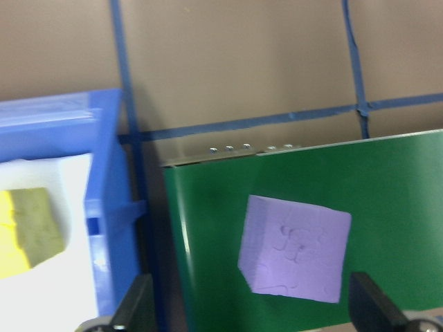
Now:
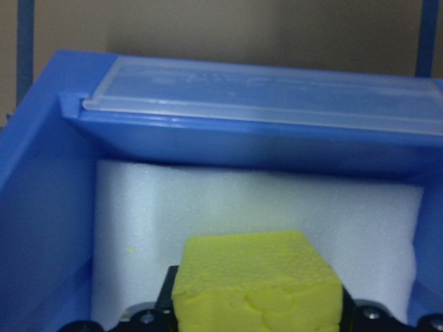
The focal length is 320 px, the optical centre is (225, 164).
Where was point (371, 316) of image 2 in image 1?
on the gripper
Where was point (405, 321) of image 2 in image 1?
on the gripper
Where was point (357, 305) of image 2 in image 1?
on the gripper
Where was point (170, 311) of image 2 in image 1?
on the gripper
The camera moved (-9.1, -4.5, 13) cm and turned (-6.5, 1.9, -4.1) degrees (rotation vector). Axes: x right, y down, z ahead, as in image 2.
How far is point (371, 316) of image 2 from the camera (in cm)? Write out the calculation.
In image 1: it moves with the camera, so can't triangulate
Estimated depth ≈ 10.7 cm
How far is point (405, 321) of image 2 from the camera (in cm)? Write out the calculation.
In image 1: it moves with the camera, so can't triangulate
Estimated depth ≈ 10.3 cm
